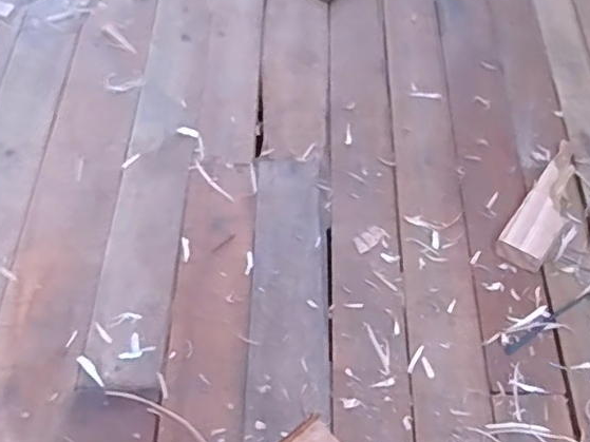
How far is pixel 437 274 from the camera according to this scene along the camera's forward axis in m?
0.778

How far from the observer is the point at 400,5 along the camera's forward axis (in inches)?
43.51

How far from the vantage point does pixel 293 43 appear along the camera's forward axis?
1068mm

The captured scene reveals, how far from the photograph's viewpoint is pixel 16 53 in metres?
1.067

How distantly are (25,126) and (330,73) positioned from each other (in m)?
0.443

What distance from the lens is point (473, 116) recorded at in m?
0.945

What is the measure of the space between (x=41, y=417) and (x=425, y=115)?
0.645 meters

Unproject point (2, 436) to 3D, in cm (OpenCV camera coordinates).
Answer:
(-30.3, 22.7, 67.2)

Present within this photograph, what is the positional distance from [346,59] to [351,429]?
0.605 m

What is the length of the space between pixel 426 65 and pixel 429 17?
0.115 metres

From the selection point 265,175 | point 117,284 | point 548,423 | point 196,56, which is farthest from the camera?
point 196,56

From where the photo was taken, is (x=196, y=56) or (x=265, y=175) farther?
(x=196, y=56)

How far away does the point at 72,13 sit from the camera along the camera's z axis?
112.2 cm

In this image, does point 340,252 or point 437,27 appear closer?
point 340,252

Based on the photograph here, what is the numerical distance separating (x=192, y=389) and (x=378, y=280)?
0.841 ft

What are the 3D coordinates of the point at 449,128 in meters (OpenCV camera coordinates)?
(0.224, -0.130, 0.933)

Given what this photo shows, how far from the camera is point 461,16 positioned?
1.088 m

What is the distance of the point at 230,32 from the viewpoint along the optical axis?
1090 millimetres

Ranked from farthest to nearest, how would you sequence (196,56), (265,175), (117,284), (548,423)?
1. (196,56)
2. (265,175)
3. (117,284)
4. (548,423)

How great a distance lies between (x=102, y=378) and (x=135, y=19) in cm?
63.6

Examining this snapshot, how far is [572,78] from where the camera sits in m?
0.990

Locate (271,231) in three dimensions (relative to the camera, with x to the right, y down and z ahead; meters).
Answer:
(-0.027, 0.017, 0.830)

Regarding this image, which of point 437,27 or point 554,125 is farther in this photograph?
point 437,27
